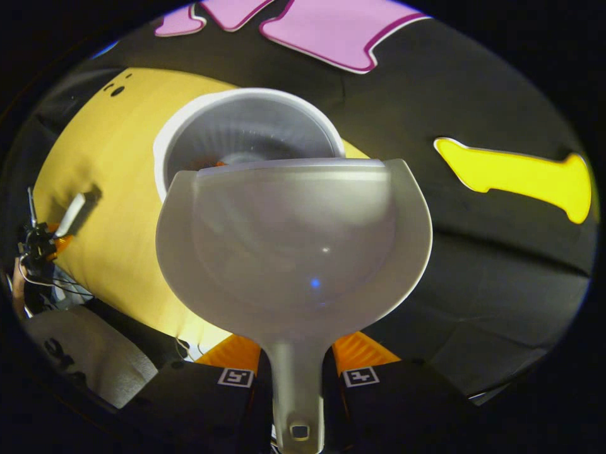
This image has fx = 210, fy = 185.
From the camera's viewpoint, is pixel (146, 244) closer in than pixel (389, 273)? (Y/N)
N
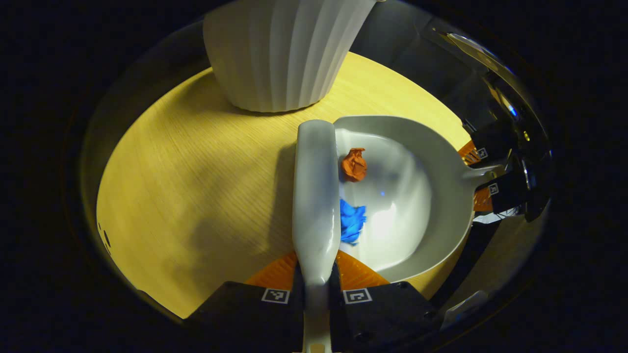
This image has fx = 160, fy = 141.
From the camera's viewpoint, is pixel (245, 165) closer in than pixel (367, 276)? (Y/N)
N
